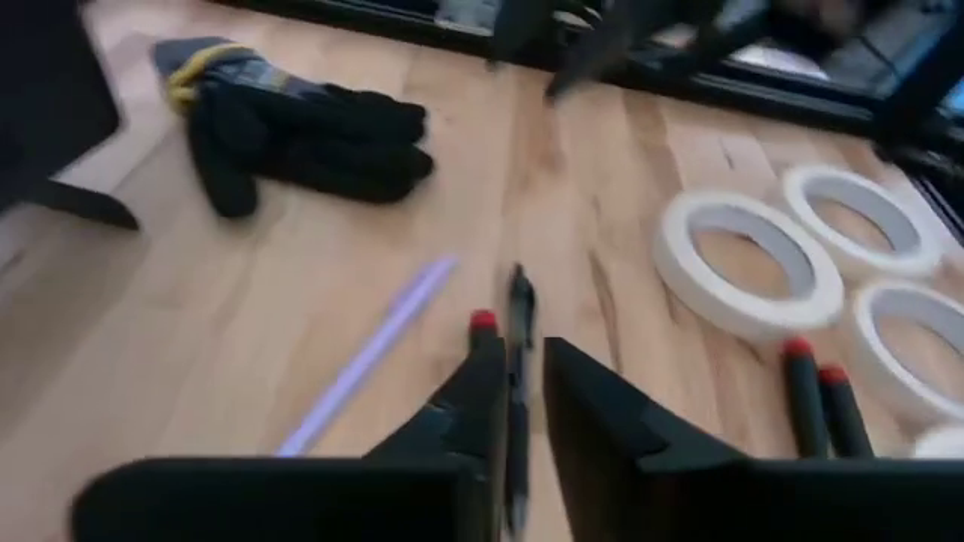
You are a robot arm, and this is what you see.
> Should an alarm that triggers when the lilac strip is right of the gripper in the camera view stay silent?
yes
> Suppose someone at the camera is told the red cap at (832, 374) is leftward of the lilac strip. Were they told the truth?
no
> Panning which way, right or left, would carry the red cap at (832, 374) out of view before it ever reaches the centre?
left
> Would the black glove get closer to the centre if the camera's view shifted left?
yes
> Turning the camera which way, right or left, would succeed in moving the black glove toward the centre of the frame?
left
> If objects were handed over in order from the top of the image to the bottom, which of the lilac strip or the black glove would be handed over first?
the black glove
